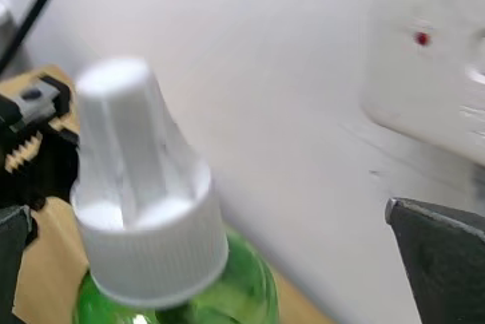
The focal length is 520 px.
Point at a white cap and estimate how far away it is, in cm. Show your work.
Position in the image: (143, 198)
Edge pixels: (106, 62), (174, 306)
Size in the image = √((174 − 106)² + (306 − 62)²) = 253 px
Actual size ≈ 5.0 cm
Distance = focal length × actual size ÷ size in the image = 520 × 5.0 ÷ 253 = 10.3 cm
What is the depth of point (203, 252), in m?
0.10
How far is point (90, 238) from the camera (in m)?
0.10
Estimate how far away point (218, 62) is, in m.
0.34
